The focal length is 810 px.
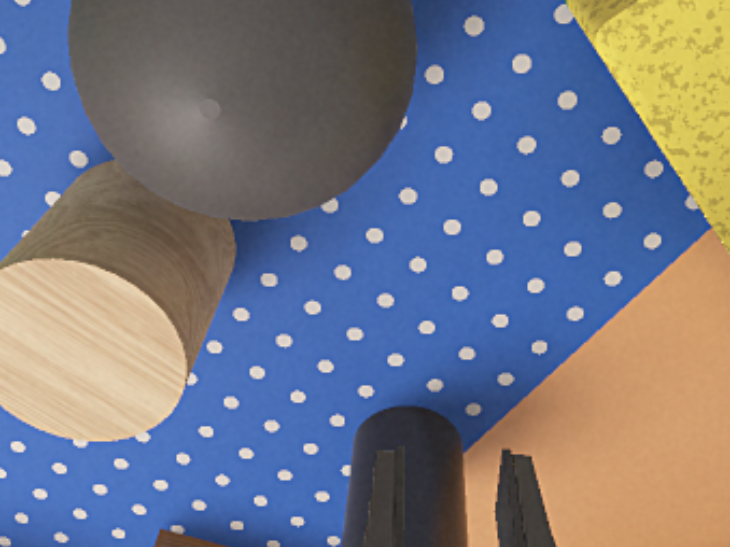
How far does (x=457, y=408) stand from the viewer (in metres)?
0.209

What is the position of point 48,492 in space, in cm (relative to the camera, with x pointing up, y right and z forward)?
(-6.2, -8.9, 23.4)

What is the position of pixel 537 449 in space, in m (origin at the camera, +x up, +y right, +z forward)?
(-0.046, 0.046, 0.216)

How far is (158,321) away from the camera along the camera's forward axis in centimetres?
14.7

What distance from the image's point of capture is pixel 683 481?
0.218m

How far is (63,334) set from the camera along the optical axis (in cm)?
14.9

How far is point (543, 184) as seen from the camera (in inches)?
6.92

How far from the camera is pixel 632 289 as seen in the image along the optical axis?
7.40 inches

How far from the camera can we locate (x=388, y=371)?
20.5 cm

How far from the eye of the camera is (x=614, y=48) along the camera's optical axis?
12.2 cm
